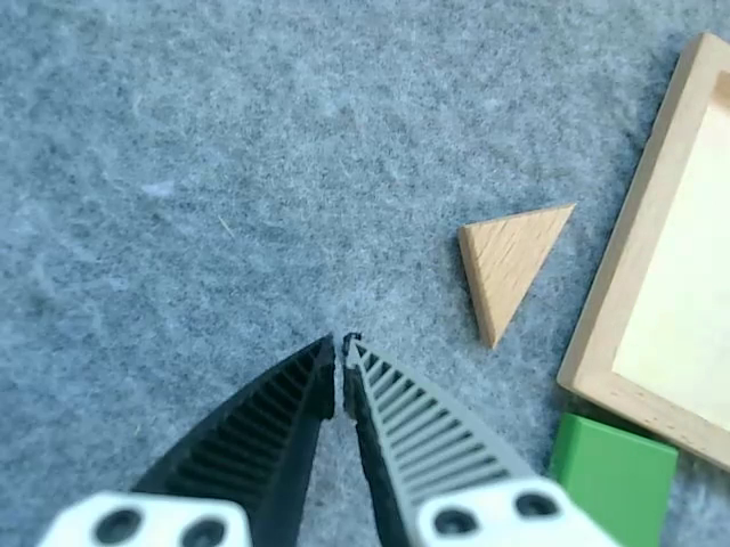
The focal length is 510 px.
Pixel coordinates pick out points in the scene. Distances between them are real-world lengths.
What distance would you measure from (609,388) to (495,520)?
8.6 centimetres

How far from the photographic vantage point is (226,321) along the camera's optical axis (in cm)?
13.2

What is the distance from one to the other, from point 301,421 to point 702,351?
12.8 centimetres

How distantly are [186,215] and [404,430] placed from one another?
8.0 centimetres

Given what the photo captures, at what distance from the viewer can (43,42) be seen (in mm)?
131

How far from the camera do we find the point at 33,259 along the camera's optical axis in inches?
4.94

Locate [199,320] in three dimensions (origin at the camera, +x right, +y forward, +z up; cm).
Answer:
(-4.2, 13.1, -1.2)

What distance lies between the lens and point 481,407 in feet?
0.470

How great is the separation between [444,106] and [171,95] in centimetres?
7.5

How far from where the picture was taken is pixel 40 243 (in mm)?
126

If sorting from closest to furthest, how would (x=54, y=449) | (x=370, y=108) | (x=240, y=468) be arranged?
(x=240, y=468) → (x=54, y=449) → (x=370, y=108)

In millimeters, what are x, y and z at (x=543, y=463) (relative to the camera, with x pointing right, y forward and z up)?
(50, 144, -53)

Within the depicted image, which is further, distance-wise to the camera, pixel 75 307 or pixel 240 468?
pixel 75 307

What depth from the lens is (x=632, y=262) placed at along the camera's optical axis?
0.484 feet

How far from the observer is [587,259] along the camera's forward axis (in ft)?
0.506

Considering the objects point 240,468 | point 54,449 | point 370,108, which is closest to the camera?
point 240,468

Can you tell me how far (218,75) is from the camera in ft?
0.454

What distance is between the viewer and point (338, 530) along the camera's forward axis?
0.129 m

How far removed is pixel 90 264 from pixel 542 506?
113mm

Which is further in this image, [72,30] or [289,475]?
[72,30]

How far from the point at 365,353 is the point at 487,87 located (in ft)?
0.291

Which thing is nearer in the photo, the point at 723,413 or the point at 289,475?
the point at 289,475

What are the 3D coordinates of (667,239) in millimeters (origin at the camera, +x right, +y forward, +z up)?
(92, 158, 10)
